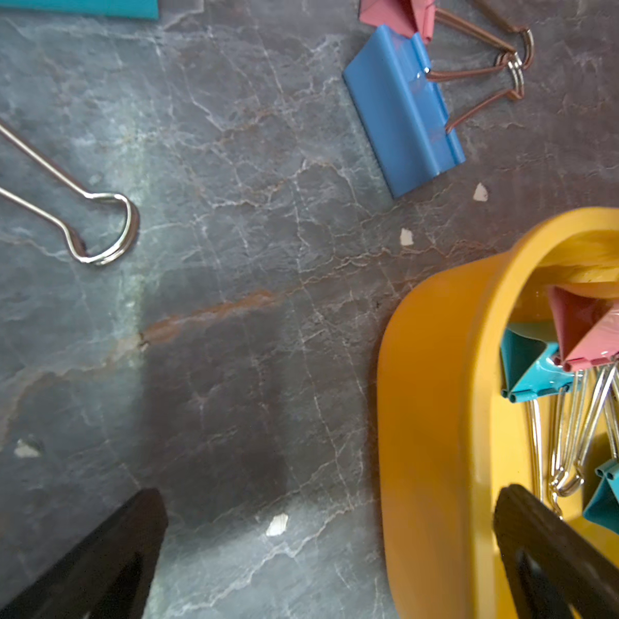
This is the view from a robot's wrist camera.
Query: What horizontal-and-vertical displacement aligns the gripper with the blue clip at pixel (401, 106)? I need it in cm.
Result: Right: 3 cm, up: 9 cm
Query: Please estimate how far the blue clip at pixel (401, 106) lies ahead of the gripper tips along its pointing axis. I need it in cm.
Result: 8 cm
Query: The gripper needs to line up with the pink clip at pixel (607, 314); what side-to-side move does that take? I need it in cm.
Result: Right: 11 cm
Query: Is the teal clip at pixel (535, 379) right of the gripper or left of it?
Result: Right
